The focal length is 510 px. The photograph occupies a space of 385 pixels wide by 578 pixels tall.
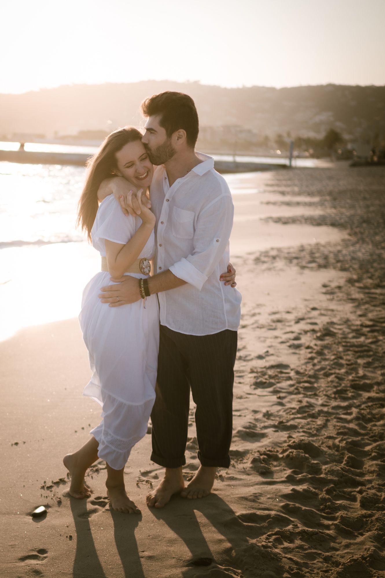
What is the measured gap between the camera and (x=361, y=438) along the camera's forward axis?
135 inches

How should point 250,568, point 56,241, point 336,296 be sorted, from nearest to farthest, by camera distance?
point 250,568, point 336,296, point 56,241

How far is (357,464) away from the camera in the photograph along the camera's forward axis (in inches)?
123

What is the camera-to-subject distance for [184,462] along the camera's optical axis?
290cm

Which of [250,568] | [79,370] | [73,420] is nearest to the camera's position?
[250,568]

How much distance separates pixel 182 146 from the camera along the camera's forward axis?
263cm

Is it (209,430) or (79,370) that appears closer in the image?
(209,430)

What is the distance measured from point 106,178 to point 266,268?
20.0ft

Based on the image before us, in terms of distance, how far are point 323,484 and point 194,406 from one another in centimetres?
121

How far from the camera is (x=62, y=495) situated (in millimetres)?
2736

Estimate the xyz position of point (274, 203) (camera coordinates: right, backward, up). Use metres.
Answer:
(3.23, -20.36, 3.41)

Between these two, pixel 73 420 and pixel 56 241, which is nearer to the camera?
pixel 73 420

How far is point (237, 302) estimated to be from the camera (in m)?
2.78

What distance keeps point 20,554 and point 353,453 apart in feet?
6.69

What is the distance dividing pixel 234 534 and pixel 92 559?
0.67m

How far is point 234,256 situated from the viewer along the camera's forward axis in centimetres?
956

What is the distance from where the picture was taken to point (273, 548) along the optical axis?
7.74 feet

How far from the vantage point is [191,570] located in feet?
7.20

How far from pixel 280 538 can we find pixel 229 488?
51cm

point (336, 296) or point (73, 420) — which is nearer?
point (73, 420)

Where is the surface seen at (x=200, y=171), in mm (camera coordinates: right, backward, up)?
(39, -2582, 589)

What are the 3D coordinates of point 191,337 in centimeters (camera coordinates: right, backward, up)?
(-1, -268, -25)

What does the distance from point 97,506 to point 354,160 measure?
5956 centimetres
